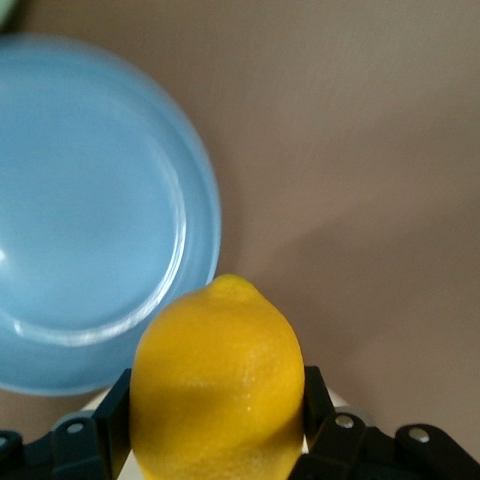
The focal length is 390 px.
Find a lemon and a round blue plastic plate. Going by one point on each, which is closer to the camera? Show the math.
Lemon: pixel (218, 386), depth: about 11.9 cm
Round blue plastic plate: pixel (55, 210), depth: about 23.5 cm
Depths: 11.9 < 23.5
Closer to the camera: lemon
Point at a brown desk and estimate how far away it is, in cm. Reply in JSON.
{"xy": [404, 150], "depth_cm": 24.5}
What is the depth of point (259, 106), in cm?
23.9
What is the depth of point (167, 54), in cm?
23.4
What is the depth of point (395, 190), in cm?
24.8
